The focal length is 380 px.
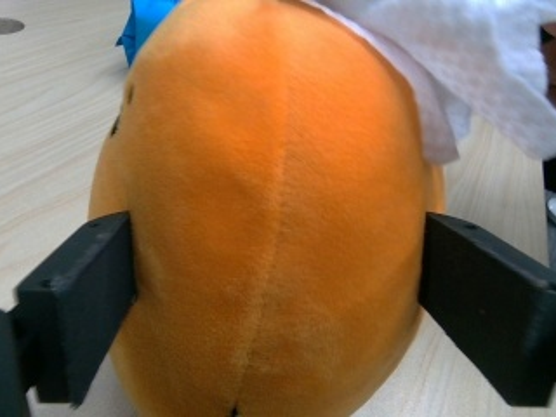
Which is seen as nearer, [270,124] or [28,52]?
[270,124]

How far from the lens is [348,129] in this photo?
0.073 m

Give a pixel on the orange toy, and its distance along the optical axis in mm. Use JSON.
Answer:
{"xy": [268, 216], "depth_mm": 70}

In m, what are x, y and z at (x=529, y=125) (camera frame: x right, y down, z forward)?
(0.055, -0.018, 0.089)

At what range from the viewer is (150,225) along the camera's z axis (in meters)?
0.077

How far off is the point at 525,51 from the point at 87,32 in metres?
0.418

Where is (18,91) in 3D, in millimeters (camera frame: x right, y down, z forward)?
(-204, -92, 276)

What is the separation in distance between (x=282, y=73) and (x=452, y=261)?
0.180 ft

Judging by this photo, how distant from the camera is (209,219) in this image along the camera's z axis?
71mm

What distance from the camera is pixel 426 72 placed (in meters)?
0.083

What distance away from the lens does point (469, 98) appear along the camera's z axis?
92 millimetres

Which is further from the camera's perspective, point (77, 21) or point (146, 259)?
point (77, 21)

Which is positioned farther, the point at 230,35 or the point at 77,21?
the point at 77,21

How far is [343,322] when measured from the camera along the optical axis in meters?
0.079

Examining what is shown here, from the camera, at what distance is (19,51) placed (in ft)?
1.066

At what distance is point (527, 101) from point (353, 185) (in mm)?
44

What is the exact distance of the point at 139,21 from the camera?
0.285m

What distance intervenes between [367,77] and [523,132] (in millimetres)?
41
